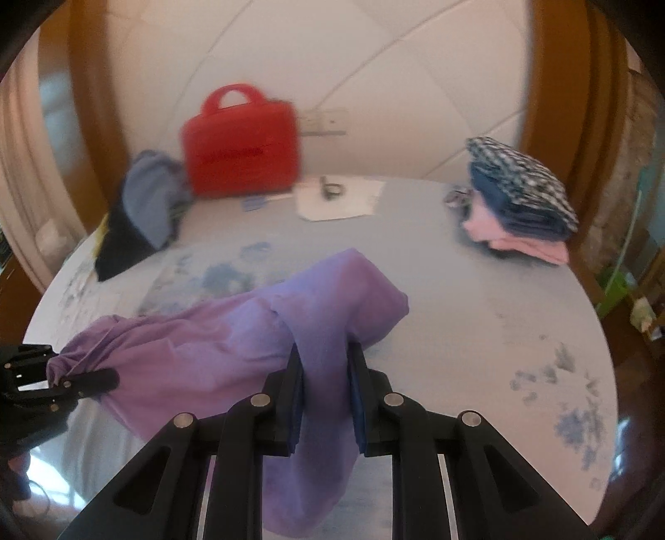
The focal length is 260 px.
pixel of the garment: (208, 353)
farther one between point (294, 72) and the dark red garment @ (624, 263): not in view
